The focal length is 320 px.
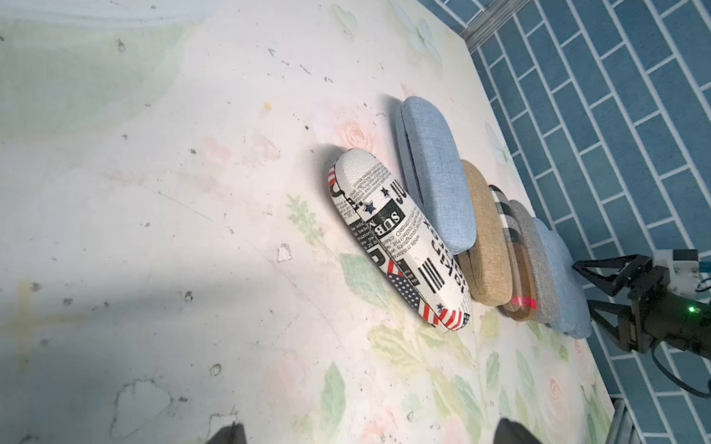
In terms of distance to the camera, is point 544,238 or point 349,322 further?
point 544,238

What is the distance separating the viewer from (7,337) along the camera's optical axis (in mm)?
115

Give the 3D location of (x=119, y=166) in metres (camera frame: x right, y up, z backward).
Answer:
(-0.112, 0.024, -0.160)

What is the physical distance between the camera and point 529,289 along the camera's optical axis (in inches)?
13.34

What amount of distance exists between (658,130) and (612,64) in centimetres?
13.0

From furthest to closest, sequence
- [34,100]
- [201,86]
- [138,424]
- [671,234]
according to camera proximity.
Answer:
[671,234], [201,86], [34,100], [138,424]

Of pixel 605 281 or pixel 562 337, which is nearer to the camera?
pixel 605 281

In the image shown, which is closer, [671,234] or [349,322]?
[349,322]

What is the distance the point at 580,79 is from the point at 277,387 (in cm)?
69.7

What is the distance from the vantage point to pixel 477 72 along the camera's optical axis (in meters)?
0.656

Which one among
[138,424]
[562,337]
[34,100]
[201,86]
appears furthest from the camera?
[562,337]

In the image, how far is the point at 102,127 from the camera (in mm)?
162

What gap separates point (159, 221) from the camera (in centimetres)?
16.2

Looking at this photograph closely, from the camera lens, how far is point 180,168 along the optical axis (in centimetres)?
17.9

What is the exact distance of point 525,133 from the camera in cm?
65.4

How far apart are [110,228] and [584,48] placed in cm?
73.8

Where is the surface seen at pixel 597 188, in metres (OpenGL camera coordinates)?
(0.440, 0.054, -0.564)

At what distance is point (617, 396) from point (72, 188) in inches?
30.69

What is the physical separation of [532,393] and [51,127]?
440 millimetres

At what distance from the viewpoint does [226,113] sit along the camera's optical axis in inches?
8.38

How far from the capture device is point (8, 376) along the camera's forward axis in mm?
111

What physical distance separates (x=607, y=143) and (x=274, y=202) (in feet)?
2.023

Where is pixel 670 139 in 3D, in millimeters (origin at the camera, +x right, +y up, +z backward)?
(502, 121, -496)
